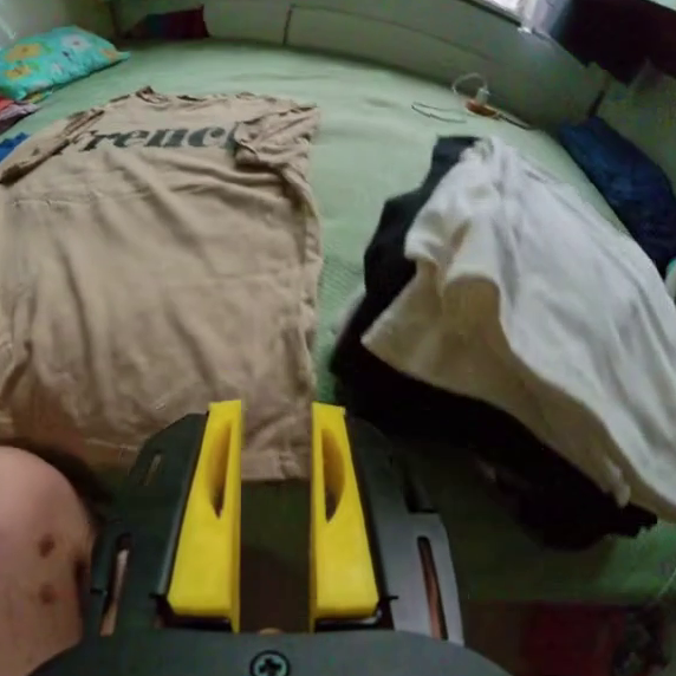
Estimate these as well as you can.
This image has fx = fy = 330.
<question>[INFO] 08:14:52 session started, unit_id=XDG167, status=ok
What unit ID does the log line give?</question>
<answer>The unit ID in the log line is XDG167.</answer>
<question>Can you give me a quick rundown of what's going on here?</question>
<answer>A tan top with dark lettering is spread out on a green-covered surface, next to a heap of white and black clothing. A gripper with yellow jaws is in front of them, and part of someone's bare leg shows at the left edge.</answer>
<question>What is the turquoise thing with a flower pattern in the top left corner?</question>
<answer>It looks like a pillow.</answer>
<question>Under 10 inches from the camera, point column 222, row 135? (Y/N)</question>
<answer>N</answer>
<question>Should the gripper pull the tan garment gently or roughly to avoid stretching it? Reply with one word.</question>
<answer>Gently</answer>
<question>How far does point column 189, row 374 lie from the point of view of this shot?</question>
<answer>9.8 inches</answer>
